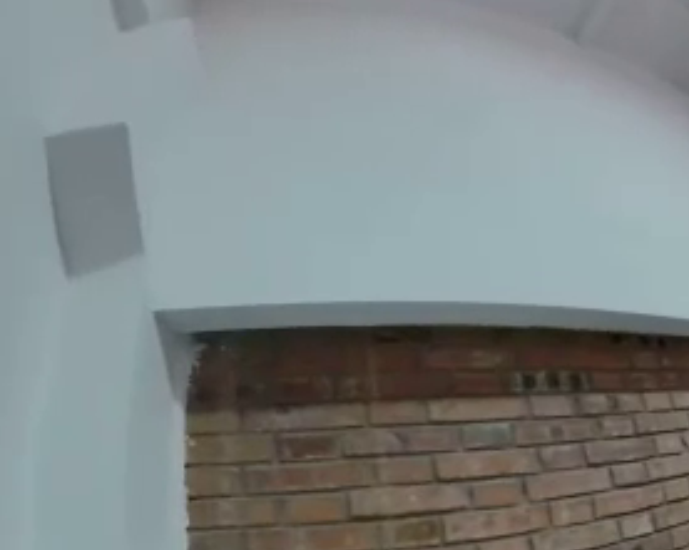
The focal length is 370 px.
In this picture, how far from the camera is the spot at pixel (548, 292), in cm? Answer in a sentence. The spot at pixel (548, 292) appears at a camera distance of 70 cm.
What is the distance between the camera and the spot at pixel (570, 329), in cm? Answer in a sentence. In this image, the depth of the spot at pixel (570, 329) is roughly 83 cm.
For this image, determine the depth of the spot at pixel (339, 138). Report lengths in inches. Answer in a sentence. From the lens, the spot at pixel (339, 138) is about 34 in away.
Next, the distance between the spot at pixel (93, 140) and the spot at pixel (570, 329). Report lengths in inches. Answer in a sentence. Going straight from the spot at pixel (93, 140) to the spot at pixel (570, 329) covers 40 in.
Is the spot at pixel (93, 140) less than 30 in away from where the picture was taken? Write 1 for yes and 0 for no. 1
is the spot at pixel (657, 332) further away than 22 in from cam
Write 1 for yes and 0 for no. 1
